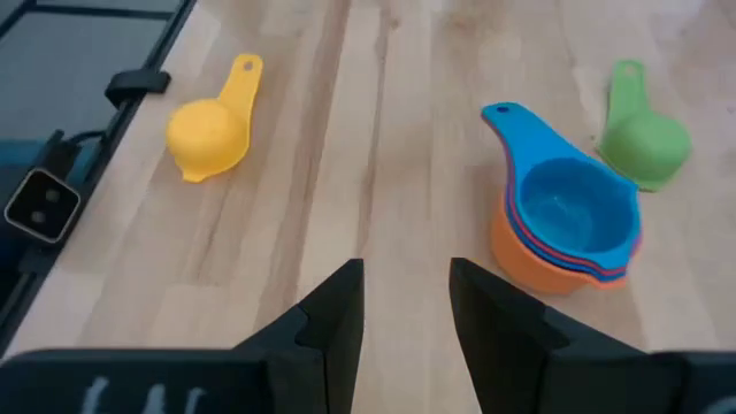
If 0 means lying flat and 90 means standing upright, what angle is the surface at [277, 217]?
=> 0 degrees.
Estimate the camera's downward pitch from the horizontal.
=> 60 degrees.
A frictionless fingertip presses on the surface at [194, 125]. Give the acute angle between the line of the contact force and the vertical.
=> 8 degrees.
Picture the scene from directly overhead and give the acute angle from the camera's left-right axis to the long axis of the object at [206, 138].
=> 73 degrees.
